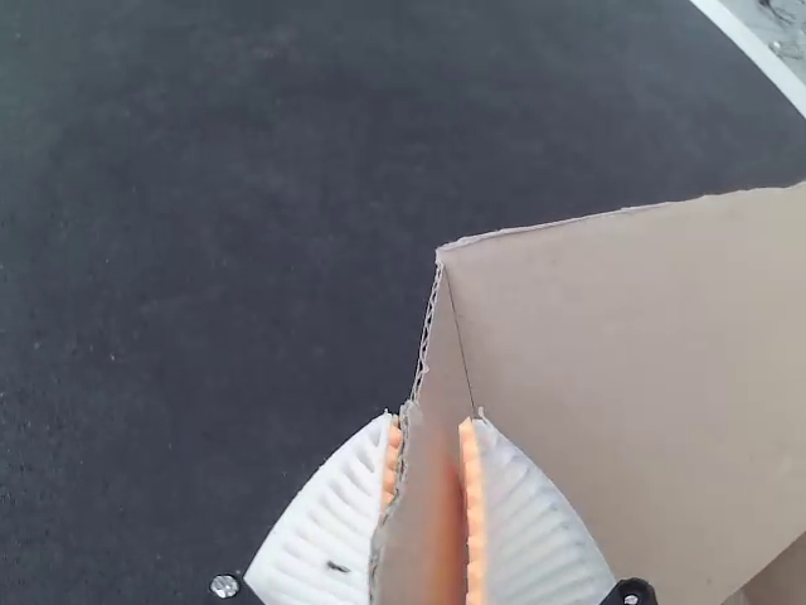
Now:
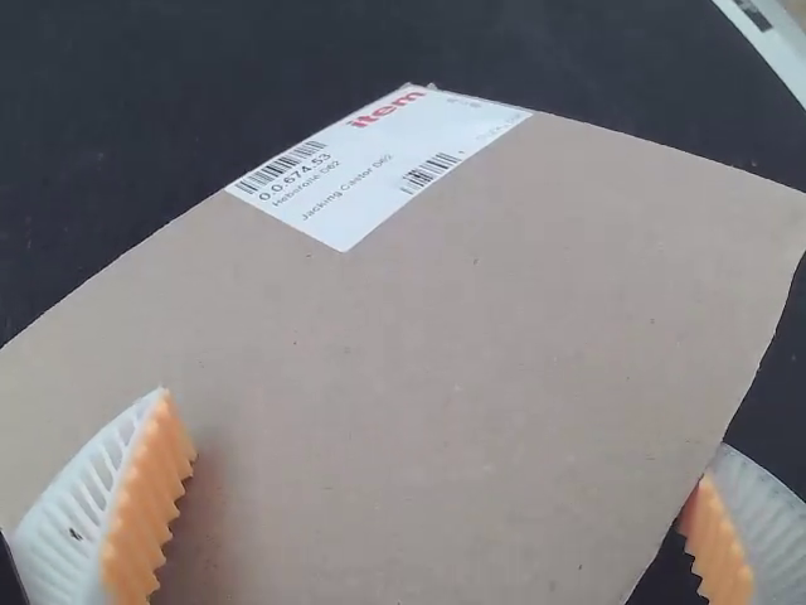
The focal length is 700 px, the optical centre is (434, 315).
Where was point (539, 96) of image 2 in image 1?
out of view
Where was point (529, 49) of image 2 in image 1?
out of view
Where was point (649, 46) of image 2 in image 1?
out of view
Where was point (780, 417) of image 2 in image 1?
out of view
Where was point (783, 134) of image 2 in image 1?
out of view
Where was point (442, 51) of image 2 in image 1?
out of view
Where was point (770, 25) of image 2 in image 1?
out of view
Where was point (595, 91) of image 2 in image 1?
out of view
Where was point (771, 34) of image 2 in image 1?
out of view
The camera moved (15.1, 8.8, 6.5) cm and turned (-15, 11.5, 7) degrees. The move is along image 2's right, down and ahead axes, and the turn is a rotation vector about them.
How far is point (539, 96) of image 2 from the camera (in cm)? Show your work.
In image 1: out of view, so can't triangulate
Depth ≈ 34.7 cm
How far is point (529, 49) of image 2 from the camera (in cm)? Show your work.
In image 1: out of view, so can't triangulate
Depth ≈ 36.1 cm
